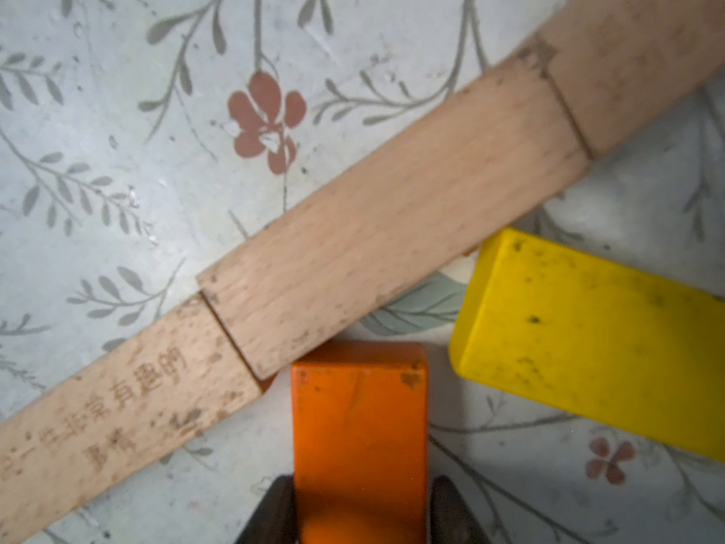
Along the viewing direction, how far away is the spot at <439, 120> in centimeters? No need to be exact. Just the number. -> 7
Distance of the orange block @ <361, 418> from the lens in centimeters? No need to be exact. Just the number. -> 8
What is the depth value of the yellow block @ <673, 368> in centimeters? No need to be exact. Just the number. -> 8
